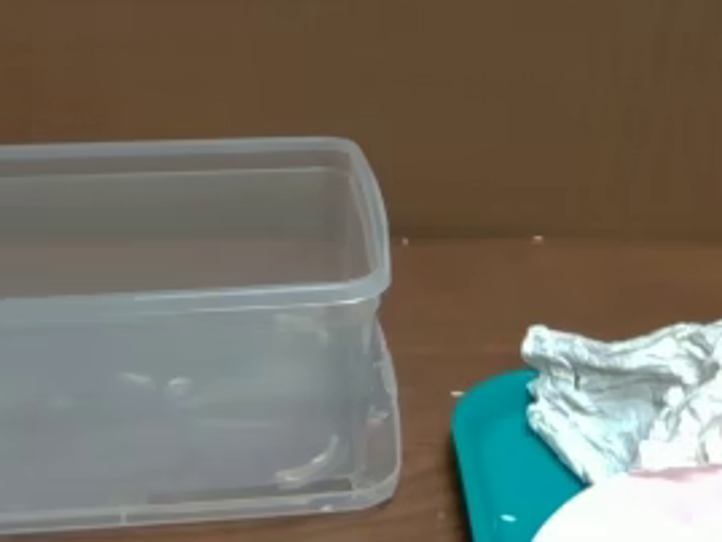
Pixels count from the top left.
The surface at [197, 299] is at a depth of 31cm.
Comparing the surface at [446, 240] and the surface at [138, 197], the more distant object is the surface at [446, 240].
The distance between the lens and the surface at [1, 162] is 47cm.
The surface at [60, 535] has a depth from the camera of 35cm.
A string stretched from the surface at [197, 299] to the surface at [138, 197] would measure 19cm.
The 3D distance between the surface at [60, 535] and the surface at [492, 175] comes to 38cm.
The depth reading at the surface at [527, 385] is 42cm.
